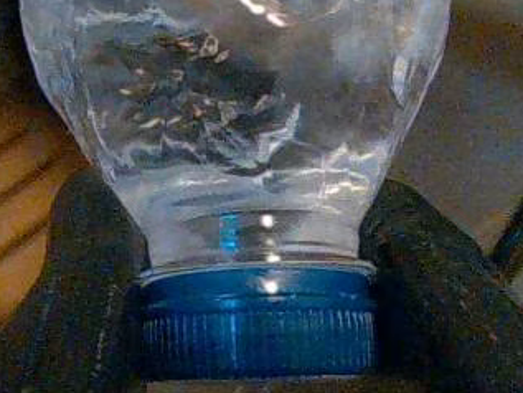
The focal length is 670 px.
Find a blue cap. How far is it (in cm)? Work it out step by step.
Location: (258, 322)
Endpoints: (256, 264), (258, 376)
Size in pixels = sqrt((258 - 256)**2 + (376 - 264)**2) = 112 px
Real size ~ 1.1 cm
Distance = focal length * real size / size in pixels = 670 * 1.1 / 112 = 6.6 cm
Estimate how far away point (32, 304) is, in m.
0.069
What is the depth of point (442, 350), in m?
0.064
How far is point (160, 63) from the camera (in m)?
0.081
